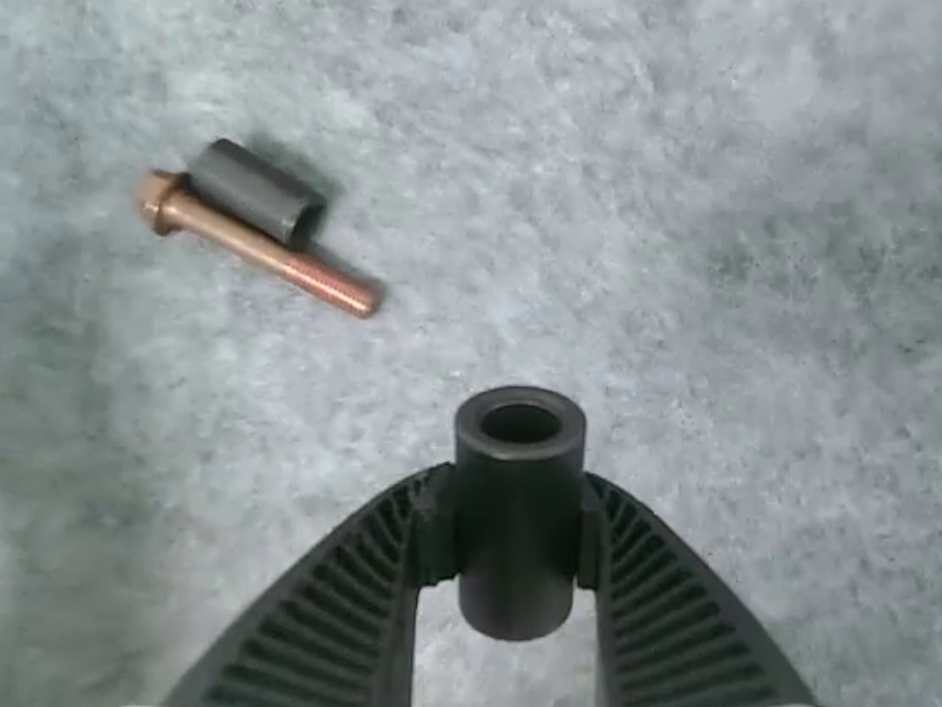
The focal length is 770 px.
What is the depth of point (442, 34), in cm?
22.1
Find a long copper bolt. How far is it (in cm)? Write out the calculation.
Location: (172, 210)
Edge pixels: (139, 187), (358, 316)
Span in the image = sqrt((358 - 139)^2 + (316 - 187)^2) = 254 px
Real span ≈ 7.1 cm
Distance from the camera = focal length * real span / span in the image = 770 * 7.1 / 254 = 21.5 cm
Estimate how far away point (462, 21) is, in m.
0.220
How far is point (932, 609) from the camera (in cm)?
21.0
